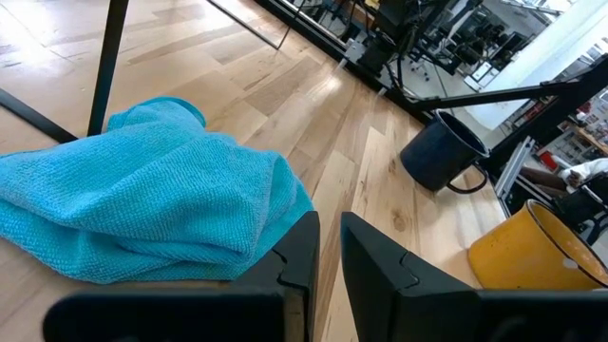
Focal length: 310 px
Prompt: how much to nudge the hand left or right for the cloth located at (142, 214)
A. left 94 millimetres B. right 94 millimetres
Response: A

Prompt: find the forward offset of the cloth located at (142, 214) from the fingertips along the approach axis
A. 19 millimetres B. 45 millimetres C. 68 millimetres D. 29 millimetres
Response: B

